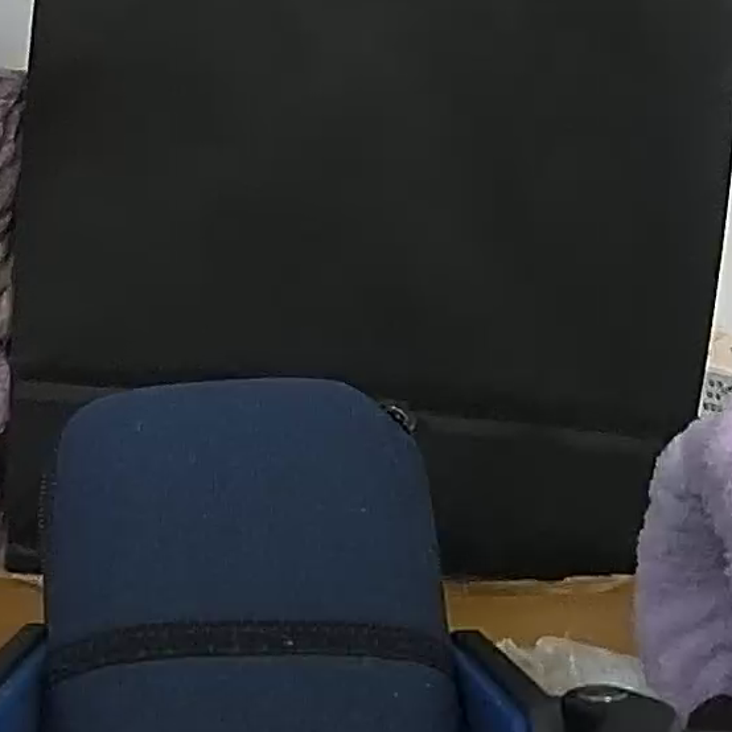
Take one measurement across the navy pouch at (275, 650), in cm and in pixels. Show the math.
True size ≈ 5.8 cm
Endpoints: (45, 664), (451, 641)
Apparent size = √((451 − 45)² + (664 − 641)²) = 407 px
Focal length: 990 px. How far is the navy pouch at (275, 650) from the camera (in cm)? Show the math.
Depth = focal length × true size / apparent size = 990 × 5.8 / 407 = 14.1 cm
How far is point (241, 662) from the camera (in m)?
0.130
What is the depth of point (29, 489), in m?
0.367
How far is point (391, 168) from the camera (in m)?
0.332
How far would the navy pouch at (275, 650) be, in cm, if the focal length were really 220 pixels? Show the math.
Depth = focal length × true size / apparent size = 220 × 5.8 / 407 = 3.1 cm
